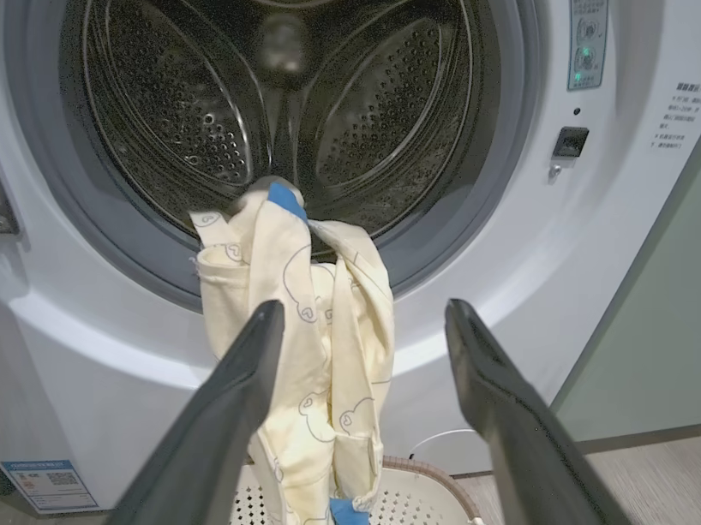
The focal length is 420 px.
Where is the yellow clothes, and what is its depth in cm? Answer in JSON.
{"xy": [300, 361], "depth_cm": 35.9}
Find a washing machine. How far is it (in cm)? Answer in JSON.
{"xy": [590, 234], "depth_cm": 34.0}
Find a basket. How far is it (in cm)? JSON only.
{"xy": [420, 500], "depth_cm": 45.1}
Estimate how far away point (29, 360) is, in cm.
33.3
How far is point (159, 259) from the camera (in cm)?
34.5
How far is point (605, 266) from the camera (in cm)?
36.7
